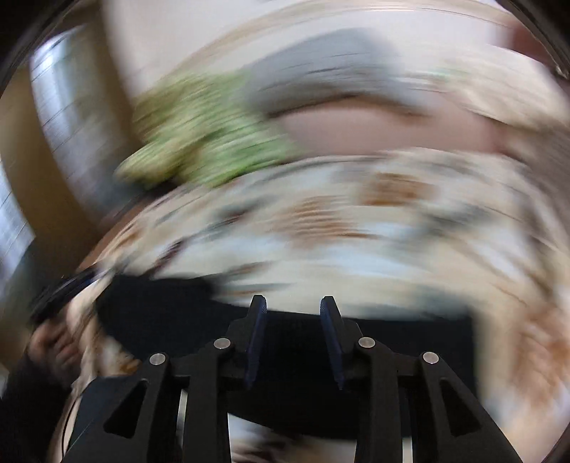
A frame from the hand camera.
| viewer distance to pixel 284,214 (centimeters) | 37.5 |
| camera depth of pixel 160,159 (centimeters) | 56.3 |
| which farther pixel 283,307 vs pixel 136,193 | pixel 136,193 |
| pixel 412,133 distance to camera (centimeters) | 44.9 |
